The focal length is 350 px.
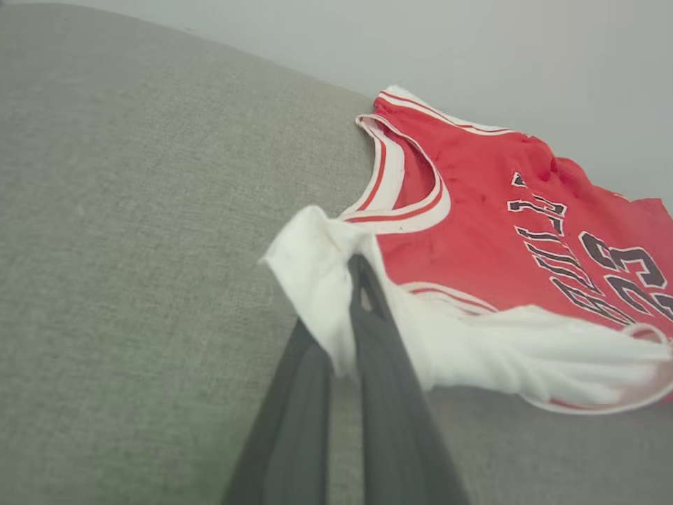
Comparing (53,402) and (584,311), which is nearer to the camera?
(53,402)

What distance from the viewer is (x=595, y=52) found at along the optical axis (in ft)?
1.474

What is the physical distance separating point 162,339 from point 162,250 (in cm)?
4.6

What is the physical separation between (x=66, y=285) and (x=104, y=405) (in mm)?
56

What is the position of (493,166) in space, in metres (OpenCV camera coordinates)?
(0.150, -0.083, 0.318)

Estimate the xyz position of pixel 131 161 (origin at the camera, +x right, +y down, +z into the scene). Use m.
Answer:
(-0.118, -0.053, 0.205)

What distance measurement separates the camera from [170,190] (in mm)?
199

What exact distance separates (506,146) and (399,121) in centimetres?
11.8

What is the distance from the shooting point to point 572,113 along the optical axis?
1.698 ft

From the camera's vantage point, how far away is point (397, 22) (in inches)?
18.01

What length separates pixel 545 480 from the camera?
160 millimetres

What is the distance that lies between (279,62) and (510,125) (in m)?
0.381

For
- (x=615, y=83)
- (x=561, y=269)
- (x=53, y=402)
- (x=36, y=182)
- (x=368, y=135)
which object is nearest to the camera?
(x=53, y=402)

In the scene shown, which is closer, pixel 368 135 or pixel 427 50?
pixel 368 135

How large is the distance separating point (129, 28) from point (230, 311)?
31.1 centimetres

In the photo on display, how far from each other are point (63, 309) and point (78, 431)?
0.050 metres

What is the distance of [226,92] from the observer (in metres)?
0.282

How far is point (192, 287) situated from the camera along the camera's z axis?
16.7cm

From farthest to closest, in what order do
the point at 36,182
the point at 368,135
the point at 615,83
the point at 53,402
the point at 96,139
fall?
the point at 615,83
the point at 368,135
the point at 96,139
the point at 36,182
the point at 53,402

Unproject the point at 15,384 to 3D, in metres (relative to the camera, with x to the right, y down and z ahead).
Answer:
(-0.116, 0.048, 0.130)

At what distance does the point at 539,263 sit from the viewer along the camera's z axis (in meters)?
0.243

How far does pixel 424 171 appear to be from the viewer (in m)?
0.278

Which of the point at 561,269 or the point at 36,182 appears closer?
the point at 36,182
